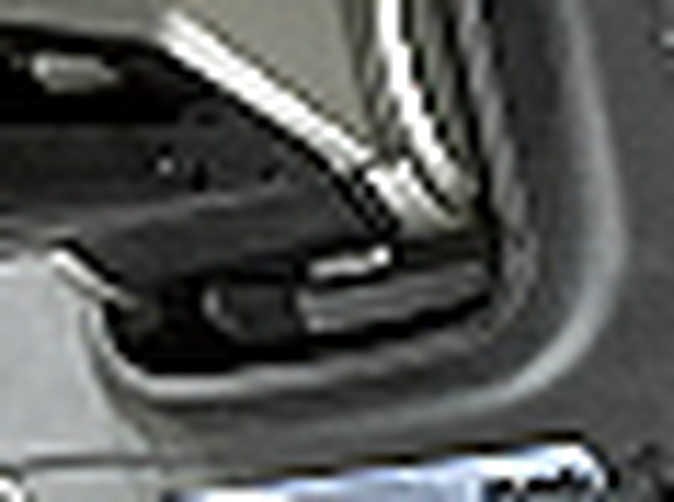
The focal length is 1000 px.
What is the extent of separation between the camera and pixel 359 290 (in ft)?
1.65

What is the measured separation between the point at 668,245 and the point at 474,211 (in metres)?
0.08

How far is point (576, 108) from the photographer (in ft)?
1.31

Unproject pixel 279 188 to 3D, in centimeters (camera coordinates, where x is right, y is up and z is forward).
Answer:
(-2.0, 2.4, 38.9)

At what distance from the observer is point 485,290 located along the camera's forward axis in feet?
1.37

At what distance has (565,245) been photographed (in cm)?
39.5

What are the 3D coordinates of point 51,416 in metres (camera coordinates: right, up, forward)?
(-0.142, -0.085, 0.535)

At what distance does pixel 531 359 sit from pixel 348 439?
0.10 meters

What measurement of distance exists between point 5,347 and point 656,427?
0.34 meters

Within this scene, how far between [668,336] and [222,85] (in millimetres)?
196

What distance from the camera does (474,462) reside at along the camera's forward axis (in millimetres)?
421

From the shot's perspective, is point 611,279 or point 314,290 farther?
point 314,290

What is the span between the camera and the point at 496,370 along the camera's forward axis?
16.09 inches

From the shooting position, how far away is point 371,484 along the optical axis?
445 millimetres

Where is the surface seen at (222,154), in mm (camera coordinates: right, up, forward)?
(-39, 35, 370)

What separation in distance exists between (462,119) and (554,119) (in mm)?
40

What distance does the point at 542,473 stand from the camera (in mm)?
404

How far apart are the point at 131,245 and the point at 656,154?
0.716 ft

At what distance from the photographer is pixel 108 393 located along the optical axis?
1.676ft

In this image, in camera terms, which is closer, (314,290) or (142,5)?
(142,5)
